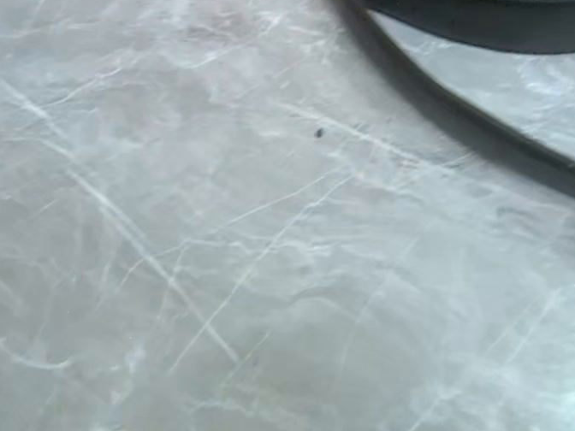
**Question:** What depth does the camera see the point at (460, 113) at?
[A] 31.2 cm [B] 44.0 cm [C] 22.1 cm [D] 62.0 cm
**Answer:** [C]

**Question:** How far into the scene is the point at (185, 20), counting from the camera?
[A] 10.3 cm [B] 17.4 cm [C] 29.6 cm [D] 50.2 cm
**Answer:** [C]

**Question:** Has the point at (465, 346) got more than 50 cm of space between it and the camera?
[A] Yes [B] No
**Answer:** [B]

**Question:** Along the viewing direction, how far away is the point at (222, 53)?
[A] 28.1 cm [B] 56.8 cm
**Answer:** [A]

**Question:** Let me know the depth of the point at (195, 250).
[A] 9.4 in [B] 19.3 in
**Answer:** [A]

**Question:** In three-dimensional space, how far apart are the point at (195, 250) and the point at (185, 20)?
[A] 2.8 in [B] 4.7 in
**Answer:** [B]

